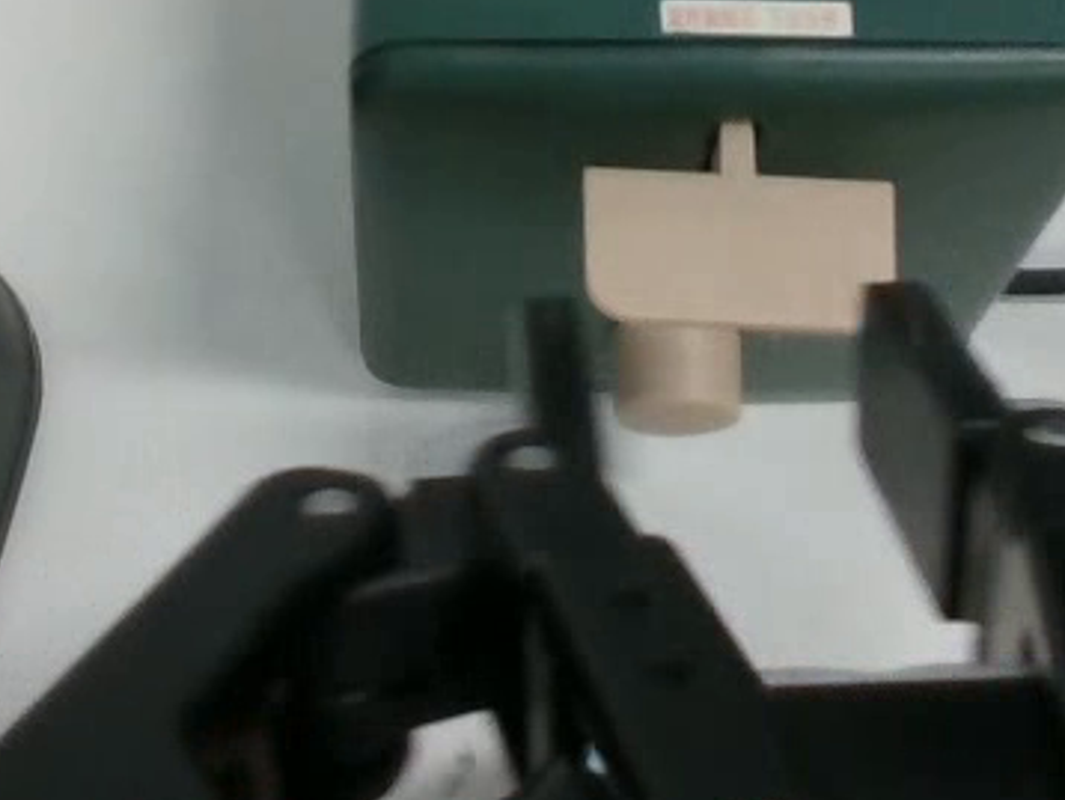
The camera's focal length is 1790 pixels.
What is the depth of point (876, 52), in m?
0.281
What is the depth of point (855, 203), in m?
0.288
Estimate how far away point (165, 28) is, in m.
0.469
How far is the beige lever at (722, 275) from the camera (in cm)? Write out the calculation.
True size ≈ 4.9 cm
Edge pixels: (598, 310), (893, 228)
Size in the image = √((893 − 598)² + (310 − 228)²) = 306 px
Distance from the camera = focal length × true size ÷ size in the image = 1790 × 4.9 ÷ 306 = 28.7 cm
